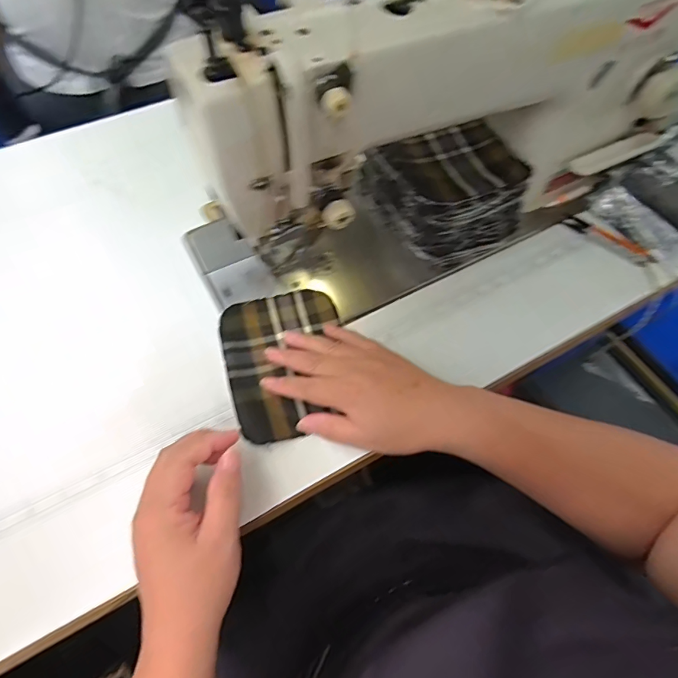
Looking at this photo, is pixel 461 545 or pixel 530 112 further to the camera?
pixel 461 545

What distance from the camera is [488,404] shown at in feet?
1.14

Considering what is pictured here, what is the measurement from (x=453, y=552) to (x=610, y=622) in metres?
0.23

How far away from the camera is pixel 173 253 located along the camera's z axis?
0.47 metres

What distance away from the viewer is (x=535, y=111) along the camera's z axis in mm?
419

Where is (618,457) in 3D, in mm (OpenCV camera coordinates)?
(205, 87, 329)

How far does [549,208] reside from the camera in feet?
1.63

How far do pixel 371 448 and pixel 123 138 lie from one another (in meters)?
0.46

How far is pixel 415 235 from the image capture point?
43.9cm

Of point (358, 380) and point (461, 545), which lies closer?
point (358, 380)

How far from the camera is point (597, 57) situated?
1.204 feet

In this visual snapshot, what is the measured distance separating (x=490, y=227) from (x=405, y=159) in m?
0.11

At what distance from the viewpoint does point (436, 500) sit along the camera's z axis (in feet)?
1.61

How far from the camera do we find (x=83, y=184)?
1.666ft

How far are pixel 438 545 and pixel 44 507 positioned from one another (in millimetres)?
379

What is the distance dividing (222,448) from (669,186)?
48.3cm

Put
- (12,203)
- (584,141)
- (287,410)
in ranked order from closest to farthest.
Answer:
(287,410) < (584,141) < (12,203)

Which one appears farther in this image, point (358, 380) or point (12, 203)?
point (12, 203)

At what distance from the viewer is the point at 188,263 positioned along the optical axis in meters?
0.46

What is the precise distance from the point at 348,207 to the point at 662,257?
35.1 cm

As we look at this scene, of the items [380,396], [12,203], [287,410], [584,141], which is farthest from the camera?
[12,203]

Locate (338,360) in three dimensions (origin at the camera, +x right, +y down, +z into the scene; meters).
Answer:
(-0.001, 0.018, 0.383)

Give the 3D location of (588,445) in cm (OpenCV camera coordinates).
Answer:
(18.6, 7.9, 33.4)
